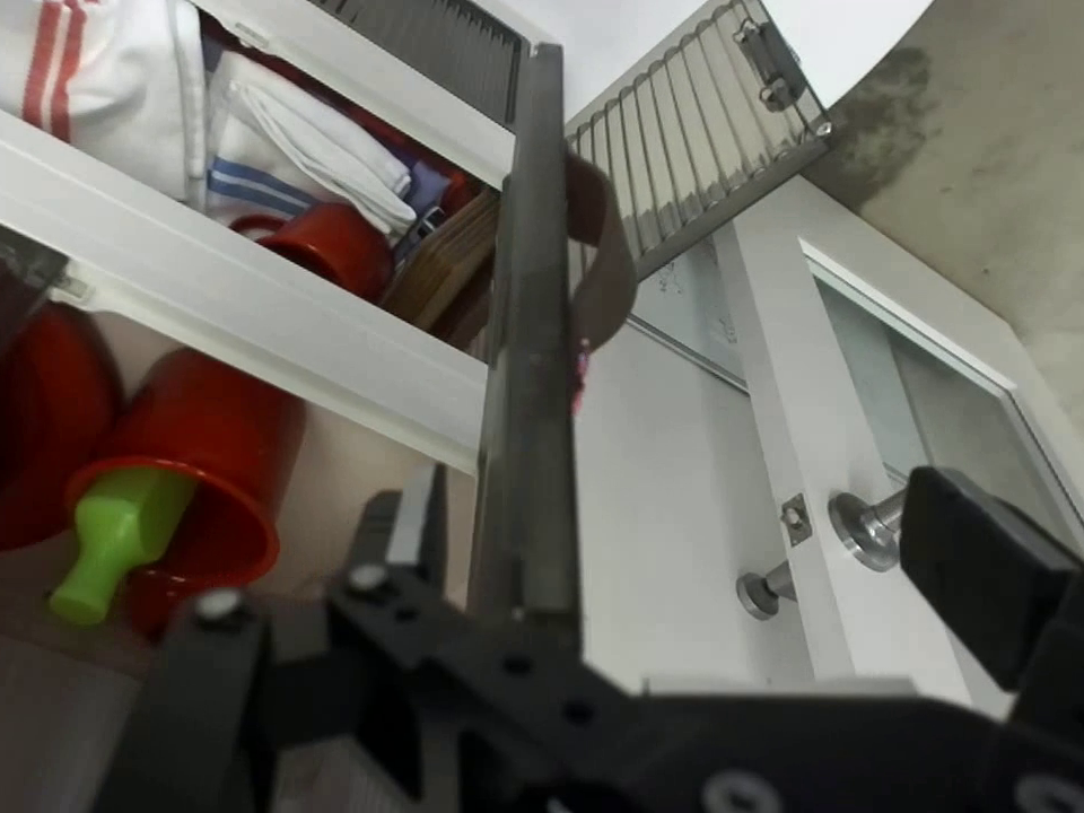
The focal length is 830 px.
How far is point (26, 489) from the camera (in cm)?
41.8
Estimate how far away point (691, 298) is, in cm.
137.8
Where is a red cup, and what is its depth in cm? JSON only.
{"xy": [212, 427], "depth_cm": 33.9}
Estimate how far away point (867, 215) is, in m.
1.687
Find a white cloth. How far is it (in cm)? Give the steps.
Position in the image: (293, 154)
Opposite edges: (208, 136), (390, 152)
Apparent size = √((390 − 208)² + (152 − 136)²) = 183 px
Real size ≈ 11.6 cm
Depth = focal length × real size ÷ apparent size = 830 × 11.6 ÷ 183 = 52.6 cm
